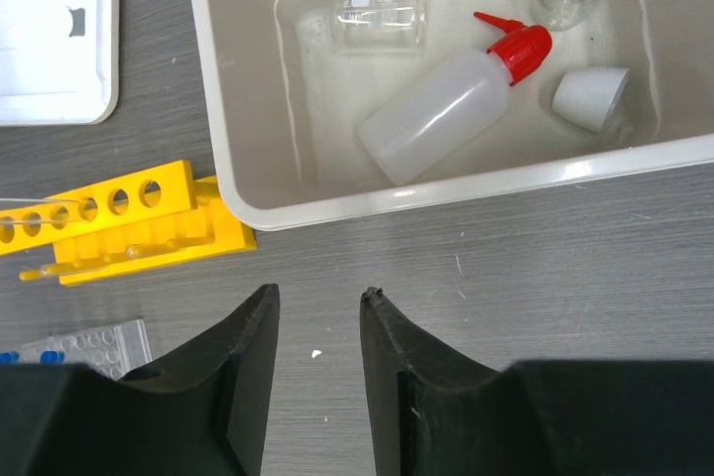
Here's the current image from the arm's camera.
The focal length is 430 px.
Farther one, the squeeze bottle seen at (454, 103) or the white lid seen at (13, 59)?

white lid

